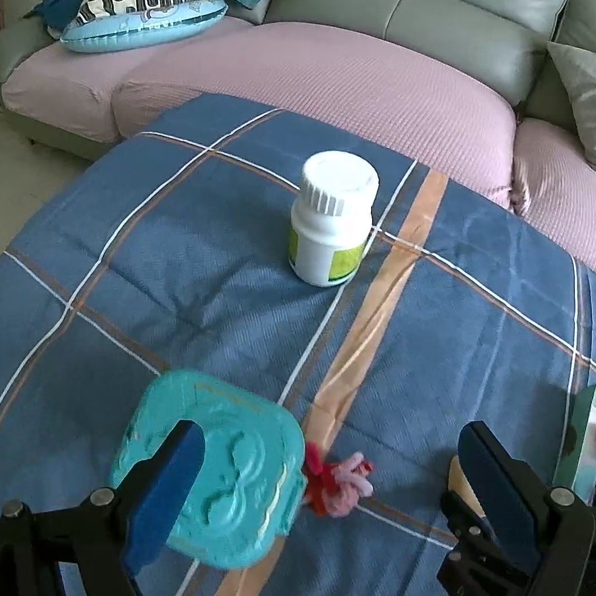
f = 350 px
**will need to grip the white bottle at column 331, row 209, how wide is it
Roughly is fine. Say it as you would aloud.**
Six centimetres

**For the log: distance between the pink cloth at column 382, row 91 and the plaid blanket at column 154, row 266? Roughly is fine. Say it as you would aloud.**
Forty-six centimetres

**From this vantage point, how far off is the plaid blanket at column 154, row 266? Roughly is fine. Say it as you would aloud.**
Twenty-six centimetres

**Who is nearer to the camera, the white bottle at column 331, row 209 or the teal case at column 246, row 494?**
The teal case

